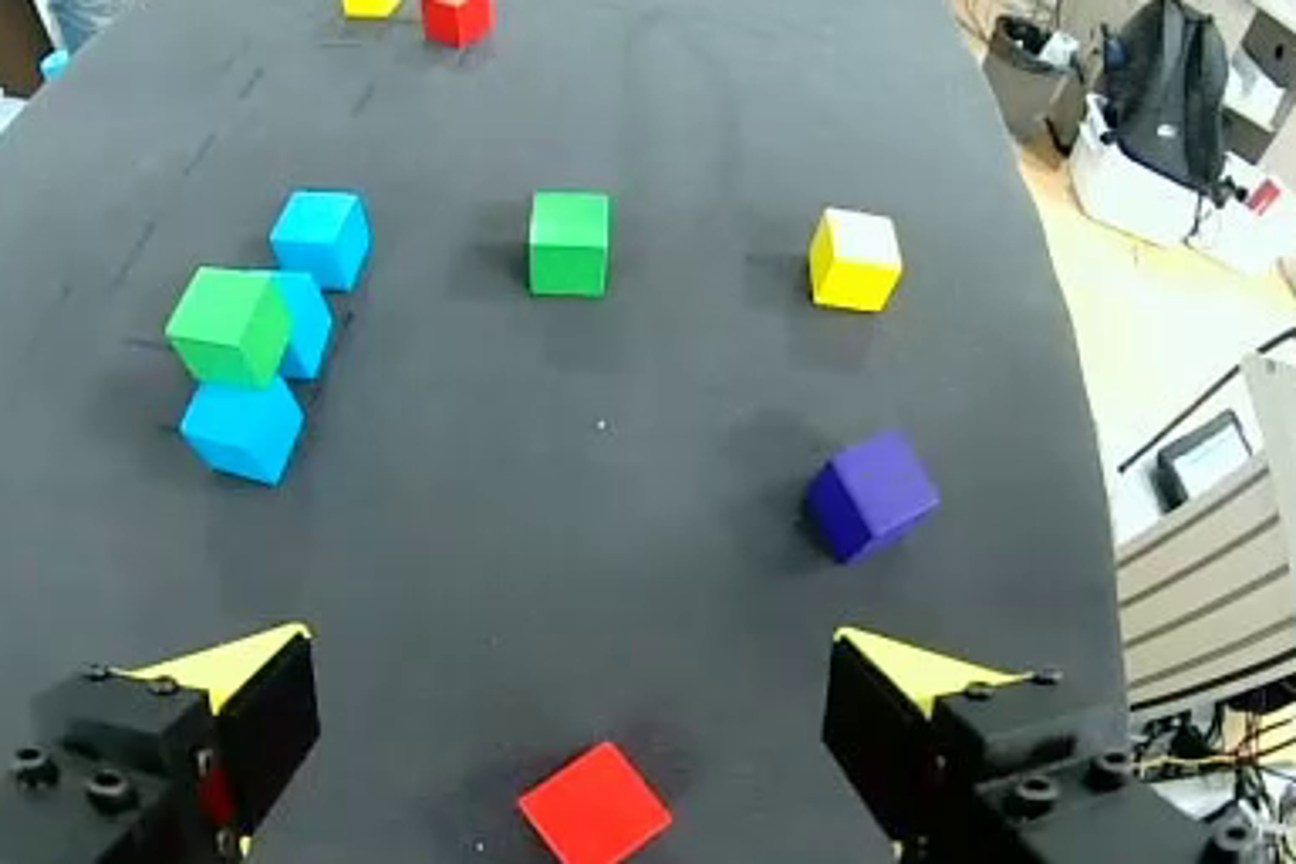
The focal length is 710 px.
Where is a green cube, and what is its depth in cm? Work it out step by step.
Position in the image: (572, 221)
Opposite edges: (568, 194), (568, 295)
Size in pixels = 295 - 194 = 101 px
Real size ~ 4.1 cm
Depth = focal length * real size / size in pixels = 710 * 4.1 / 101 = 28.8 cm
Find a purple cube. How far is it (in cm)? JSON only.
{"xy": [869, 497], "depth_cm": 21.0}
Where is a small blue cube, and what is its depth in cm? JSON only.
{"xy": [322, 231], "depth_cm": 27.0}
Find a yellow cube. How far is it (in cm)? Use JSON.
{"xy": [855, 261], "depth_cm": 26.5}
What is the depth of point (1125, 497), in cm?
100.0
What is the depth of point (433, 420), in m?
0.259
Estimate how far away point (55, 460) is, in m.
0.243
